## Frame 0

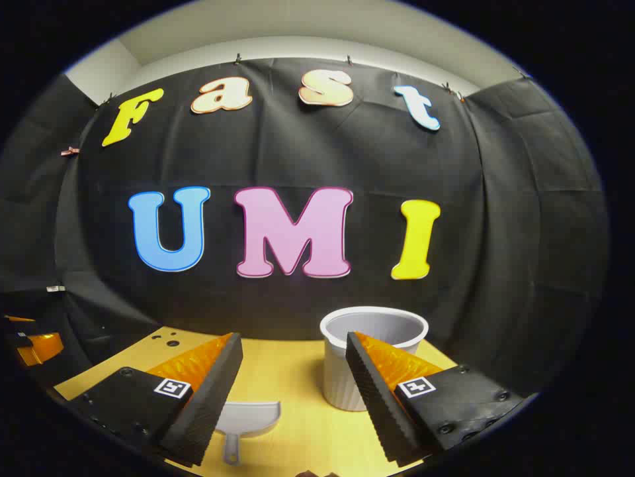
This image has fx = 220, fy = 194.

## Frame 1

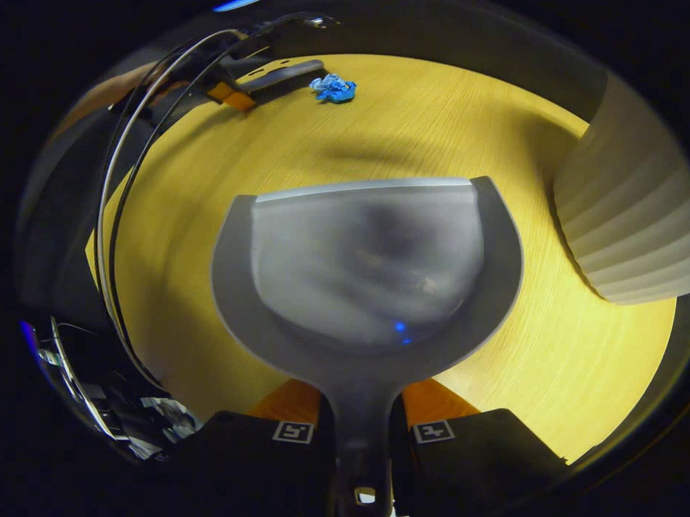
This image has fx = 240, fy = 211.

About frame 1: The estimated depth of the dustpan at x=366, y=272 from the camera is 164 millimetres.
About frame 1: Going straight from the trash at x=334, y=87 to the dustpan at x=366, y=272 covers 221 millimetres.
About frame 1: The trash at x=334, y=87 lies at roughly 185 millimetres from the camera.
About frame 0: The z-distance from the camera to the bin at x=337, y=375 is 314 millimetres.
